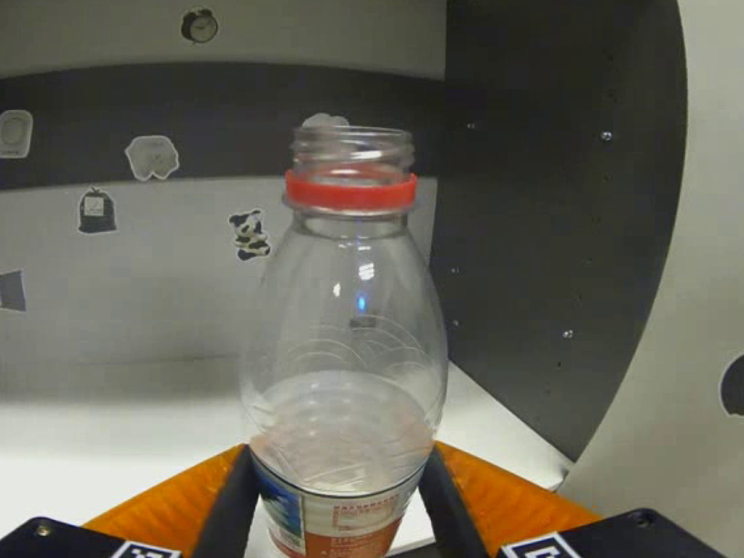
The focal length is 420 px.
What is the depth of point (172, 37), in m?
0.305
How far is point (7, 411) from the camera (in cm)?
26.7
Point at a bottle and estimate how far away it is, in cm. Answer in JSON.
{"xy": [343, 355], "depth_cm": 10.2}
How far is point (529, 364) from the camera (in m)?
0.313
